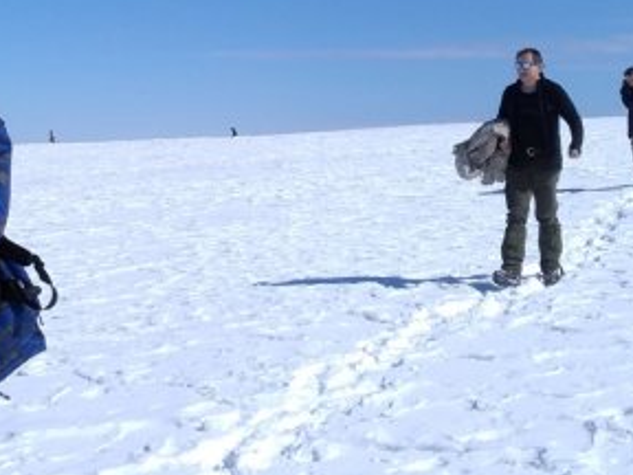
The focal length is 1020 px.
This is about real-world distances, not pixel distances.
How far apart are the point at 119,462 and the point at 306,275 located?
6.30m

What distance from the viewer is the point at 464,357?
809cm

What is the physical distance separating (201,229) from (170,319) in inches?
281

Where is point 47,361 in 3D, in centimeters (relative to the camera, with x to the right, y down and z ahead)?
(-238, 111, 902)

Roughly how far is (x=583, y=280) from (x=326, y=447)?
212 inches

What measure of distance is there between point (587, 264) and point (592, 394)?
5.02 metres

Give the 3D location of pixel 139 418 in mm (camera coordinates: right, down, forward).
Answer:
(-1228, 1264, 7060)

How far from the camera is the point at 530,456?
18.8 ft

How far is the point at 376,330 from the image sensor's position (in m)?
9.13

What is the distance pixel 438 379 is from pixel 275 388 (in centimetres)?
121

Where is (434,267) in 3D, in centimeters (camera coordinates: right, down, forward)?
(143, 37, 1233)

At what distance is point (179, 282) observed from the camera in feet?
40.9

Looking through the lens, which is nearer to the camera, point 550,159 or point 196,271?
point 550,159

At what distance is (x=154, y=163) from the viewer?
111 feet

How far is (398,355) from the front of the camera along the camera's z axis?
27.3 feet

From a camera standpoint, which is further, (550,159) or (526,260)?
(526,260)

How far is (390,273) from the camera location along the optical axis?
12036 millimetres

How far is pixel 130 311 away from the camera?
35.8 feet

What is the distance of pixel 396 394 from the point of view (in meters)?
7.22

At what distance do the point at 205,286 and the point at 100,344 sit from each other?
264 cm

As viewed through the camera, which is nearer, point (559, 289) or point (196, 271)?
point (559, 289)
